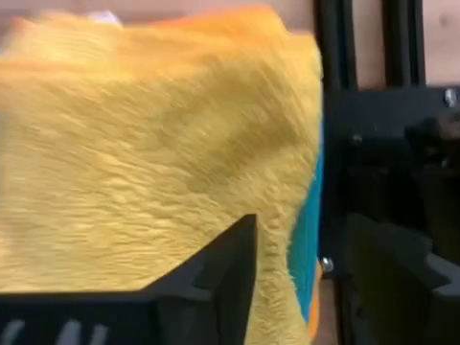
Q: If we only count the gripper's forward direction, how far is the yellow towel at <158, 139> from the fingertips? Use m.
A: About 0.037 m
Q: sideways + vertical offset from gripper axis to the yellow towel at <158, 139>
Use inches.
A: Left: 2.4 in, up: 0.9 in
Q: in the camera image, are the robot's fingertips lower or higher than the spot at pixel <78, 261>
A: Higher
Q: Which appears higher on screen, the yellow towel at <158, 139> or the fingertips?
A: The yellow towel at <158, 139>
